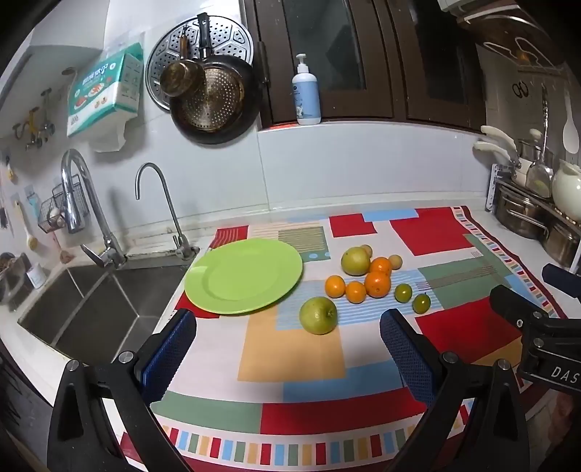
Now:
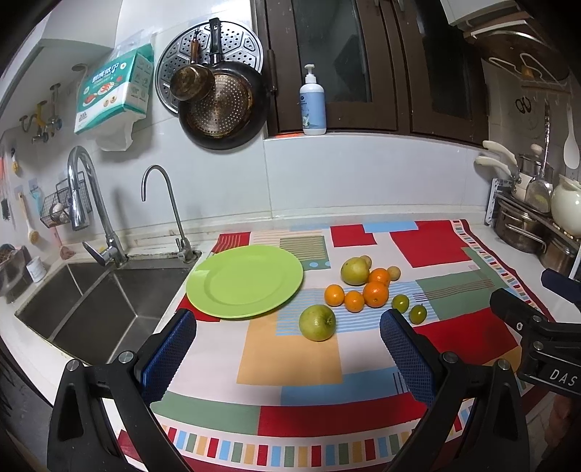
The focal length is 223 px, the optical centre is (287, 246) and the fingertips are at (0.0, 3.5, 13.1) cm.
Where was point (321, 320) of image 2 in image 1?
[322, 312]
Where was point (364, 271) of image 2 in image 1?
[365, 261]
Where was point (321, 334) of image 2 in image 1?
[322, 327]
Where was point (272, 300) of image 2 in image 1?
[271, 293]
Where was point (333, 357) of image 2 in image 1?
[335, 351]
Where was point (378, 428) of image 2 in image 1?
[384, 423]
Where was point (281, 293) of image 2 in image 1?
[280, 286]
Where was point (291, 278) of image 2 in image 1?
[290, 270]
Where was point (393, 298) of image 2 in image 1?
[396, 287]
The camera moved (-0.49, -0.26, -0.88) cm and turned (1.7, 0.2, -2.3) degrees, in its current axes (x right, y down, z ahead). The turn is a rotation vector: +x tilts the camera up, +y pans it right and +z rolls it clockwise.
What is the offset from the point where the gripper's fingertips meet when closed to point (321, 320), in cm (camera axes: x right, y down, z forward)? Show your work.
Same point in image 1: (322, 312)
Lens distortion: small
Without the rotation = (322, 312) rotated by (-1.7, -0.2, 2.3) degrees = (319, 321)
Disparity in x = 319 - 321 = -2 px, too small to triangulate
Depth ≈ 27.1 cm
Right of the camera ≈ 4.3 cm
Down from the camera ≈ 9.4 cm
Offset = (right, down, depth) - fingertips = (4.3, 9.4, 27.1) - (0.0, 3.5, 13.1) = (4.3, 5.9, 14.0) cm
Would closing now pinch that exact spot? no
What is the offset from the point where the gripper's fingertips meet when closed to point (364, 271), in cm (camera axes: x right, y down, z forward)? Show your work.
Same point in image 1: (365, 261)
Lens distortion: small
Without the rotation = (365, 261) rotated by (-1.7, -0.2, 2.3) degrees = (364, 271)
Disparity in x = 364 - 364 = 0 px, too small to triangulate
Depth ≈ 36.0 cm
Right of the camera ≈ 12.9 cm
Down from the camera ≈ 4.2 cm
Offset = (right, down, depth) - fingertips = (12.9, 4.2, 36.0) - (0.0, 3.5, 13.1) = (12.9, 0.7, 22.9) cm
Would closing now pinch that exact spot? no
